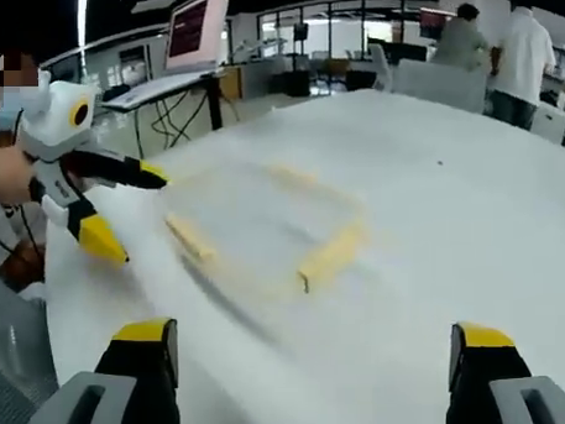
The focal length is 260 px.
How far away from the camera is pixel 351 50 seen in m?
4.178

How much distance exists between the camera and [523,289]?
0.556 feet

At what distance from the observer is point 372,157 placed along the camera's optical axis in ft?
1.398

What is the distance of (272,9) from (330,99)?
5501 millimetres

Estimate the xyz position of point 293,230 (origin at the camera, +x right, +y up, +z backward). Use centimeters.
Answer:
(1.2, -2.0, -28.8)

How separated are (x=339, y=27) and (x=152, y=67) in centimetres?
374.0

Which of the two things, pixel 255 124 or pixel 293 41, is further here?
pixel 293 41

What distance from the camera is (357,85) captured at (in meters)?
3.942

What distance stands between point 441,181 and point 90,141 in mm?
482

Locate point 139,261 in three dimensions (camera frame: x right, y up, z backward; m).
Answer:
(-0.166, -0.056, -0.266)

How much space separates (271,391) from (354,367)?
0.060 metres

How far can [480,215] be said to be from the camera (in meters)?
0.271

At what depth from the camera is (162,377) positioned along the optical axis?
68 mm

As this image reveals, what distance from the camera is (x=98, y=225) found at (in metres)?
0.177

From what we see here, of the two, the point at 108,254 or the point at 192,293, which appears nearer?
the point at 108,254

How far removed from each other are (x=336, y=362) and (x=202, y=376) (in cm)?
9.9

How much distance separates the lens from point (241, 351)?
177mm

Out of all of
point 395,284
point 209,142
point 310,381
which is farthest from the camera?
point 209,142

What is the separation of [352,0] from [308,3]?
931 millimetres

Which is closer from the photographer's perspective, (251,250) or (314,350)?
(314,350)

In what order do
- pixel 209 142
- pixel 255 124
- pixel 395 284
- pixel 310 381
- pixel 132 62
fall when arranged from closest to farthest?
1. pixel 310 381
2. pixel 395 284
3. pixel 209 142
4. pixel 255 124
5. pixel 132 62

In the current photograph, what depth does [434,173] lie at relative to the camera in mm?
366

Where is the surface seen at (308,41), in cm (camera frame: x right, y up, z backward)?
(45.0, 347.4, -451.2)
